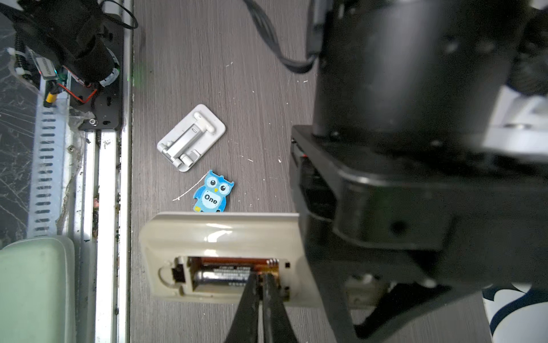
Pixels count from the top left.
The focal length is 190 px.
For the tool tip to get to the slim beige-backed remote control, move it 1 inch left, 1 inch up and 0 inches forward.
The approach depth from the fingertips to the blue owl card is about 8 inches.
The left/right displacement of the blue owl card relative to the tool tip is 3 inches left.
